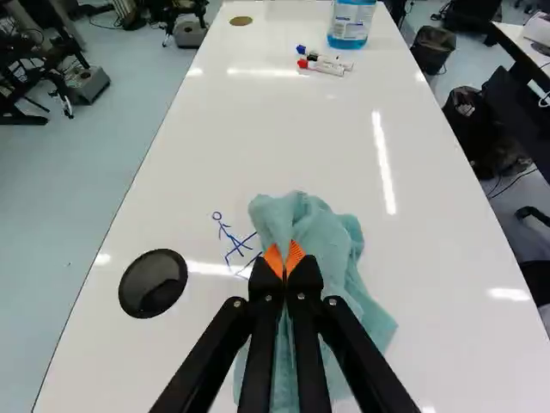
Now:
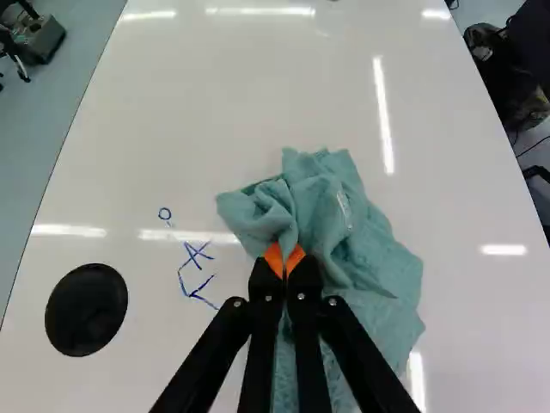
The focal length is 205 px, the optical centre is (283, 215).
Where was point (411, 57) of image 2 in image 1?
[398, 115]
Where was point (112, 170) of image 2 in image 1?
[178, 184]
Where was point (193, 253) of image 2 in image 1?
[237, 244]
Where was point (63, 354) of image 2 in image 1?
[130, 316]
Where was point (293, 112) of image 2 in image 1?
[312, 150]
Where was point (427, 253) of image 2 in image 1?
[415, 251]
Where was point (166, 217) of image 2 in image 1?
[217, 218]
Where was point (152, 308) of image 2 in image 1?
[205, 283]
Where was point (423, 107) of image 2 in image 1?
[408, 150]
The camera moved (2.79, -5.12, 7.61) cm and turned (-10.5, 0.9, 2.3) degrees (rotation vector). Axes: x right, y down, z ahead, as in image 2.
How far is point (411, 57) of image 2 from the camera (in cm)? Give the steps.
In image 1: (398, 115)
Lens distortion: small
With the camera's turn undone = (398, 115) rotated by (10.5, -0.9, -2.3) degrees = (402, 59)
Parallax in x = 402 - 411 = -9 px, too small to triangulate
Depth by eye ~ 31.2 cm
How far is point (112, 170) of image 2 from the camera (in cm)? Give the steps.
In image 1: (178, 184)
Lens distortion: small
With the camera's turn undone = (178, 184) rotated by (10.5, -0.9, -2.3) degrees = (167, 148)
Parallax in x = 167 - 112 = 55 px
Pixels from centre = 167 - 283 = -116 px
Depth = (focal length * move right - pixels from centre * move ahead) / parallax = (205 * 2.79 - (-116) * 7.61) / 55 = (571.95 - (-882.76)) / 55 = 1454.71 / 55 = 26.4 cm
